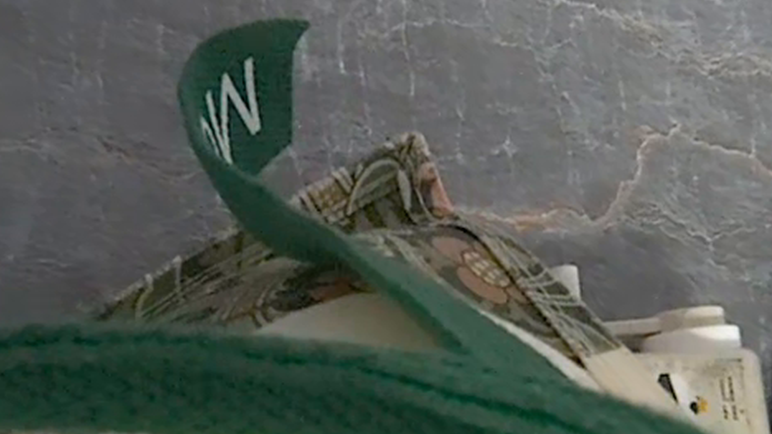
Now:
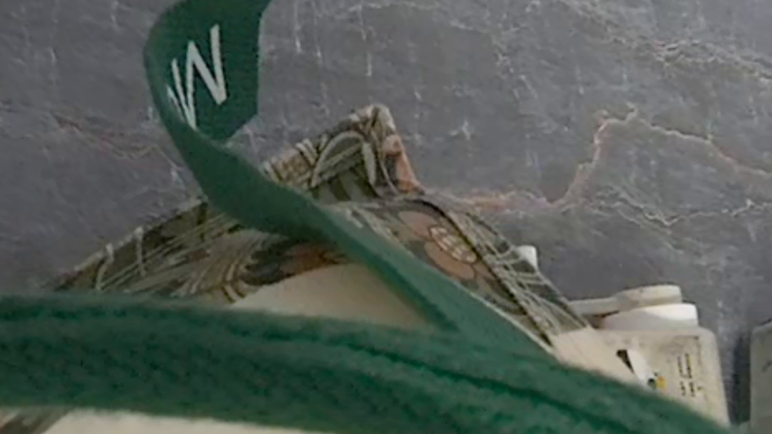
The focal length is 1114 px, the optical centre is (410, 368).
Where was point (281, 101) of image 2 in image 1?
[324, 123]
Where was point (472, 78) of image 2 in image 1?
[515, 96]
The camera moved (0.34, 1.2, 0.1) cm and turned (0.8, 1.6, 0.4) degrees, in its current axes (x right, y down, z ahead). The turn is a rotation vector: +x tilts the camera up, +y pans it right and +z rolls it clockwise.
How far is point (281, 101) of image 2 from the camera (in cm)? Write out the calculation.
Same point in image 1: (324, 123)
Lens distortion: small, but non-square pixels can throw off triangulation
Depth by eye: about 36.9 cm
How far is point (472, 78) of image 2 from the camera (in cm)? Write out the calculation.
Same point in image 1: (515, 96)
Lens distortion: small, but non-square pixels can throw off triangulation
Depth by eye: about 41.0 cm
